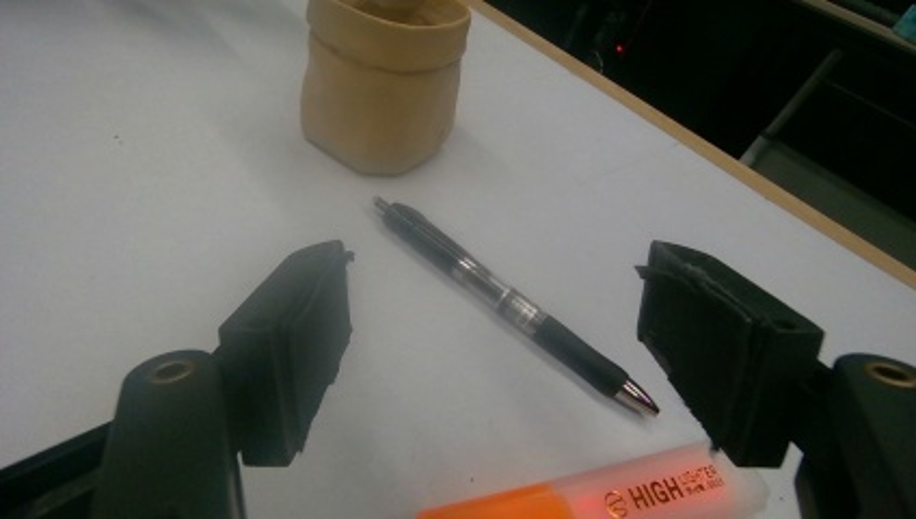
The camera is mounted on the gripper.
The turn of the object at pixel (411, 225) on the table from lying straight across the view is 39 deg.
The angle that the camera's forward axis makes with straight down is 48 deg.
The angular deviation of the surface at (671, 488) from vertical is 88 deg.
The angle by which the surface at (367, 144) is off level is 89 deg.
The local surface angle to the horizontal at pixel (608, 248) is 0 deg.
